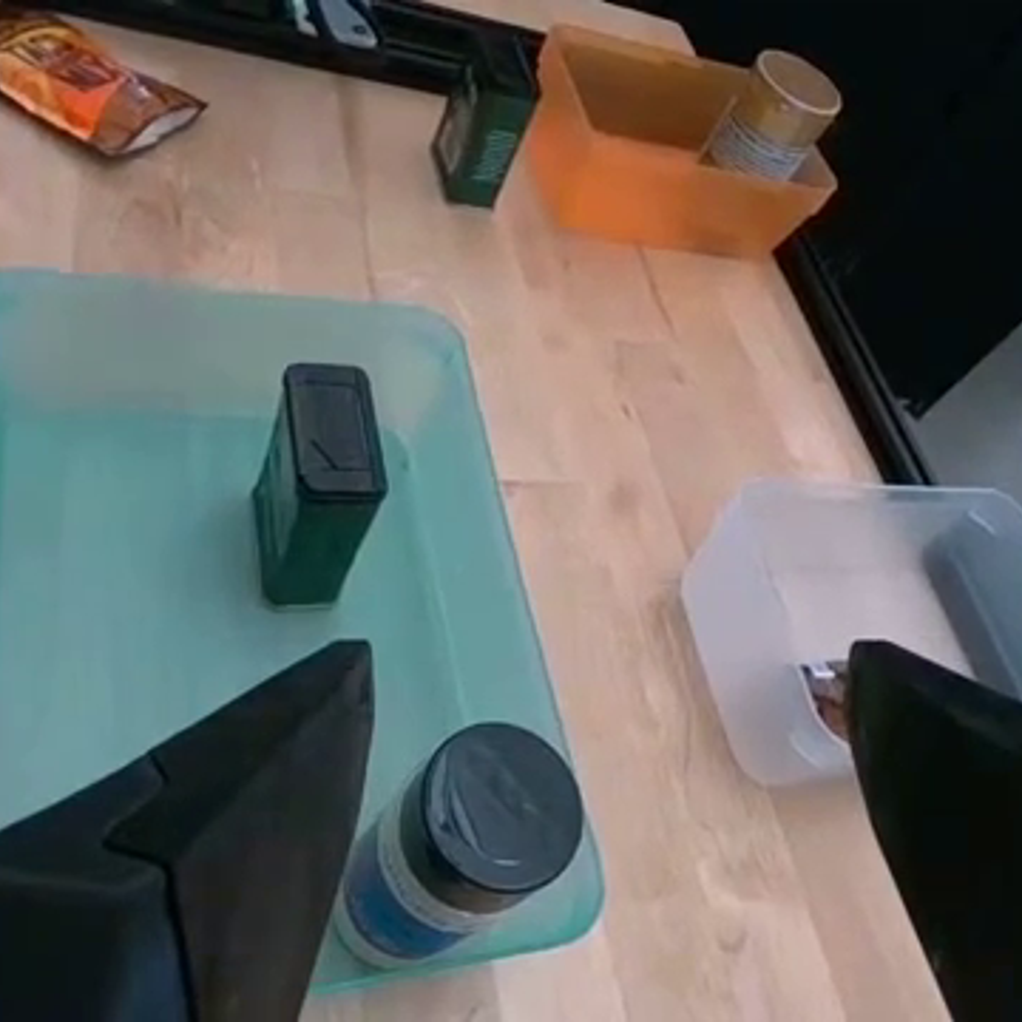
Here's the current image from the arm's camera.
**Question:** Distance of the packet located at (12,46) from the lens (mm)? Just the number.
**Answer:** 469

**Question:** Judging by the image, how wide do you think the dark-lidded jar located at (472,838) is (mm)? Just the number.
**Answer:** 40

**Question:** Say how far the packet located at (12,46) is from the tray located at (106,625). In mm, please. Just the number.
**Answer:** 331

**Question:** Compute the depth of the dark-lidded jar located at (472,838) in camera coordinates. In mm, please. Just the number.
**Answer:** 225

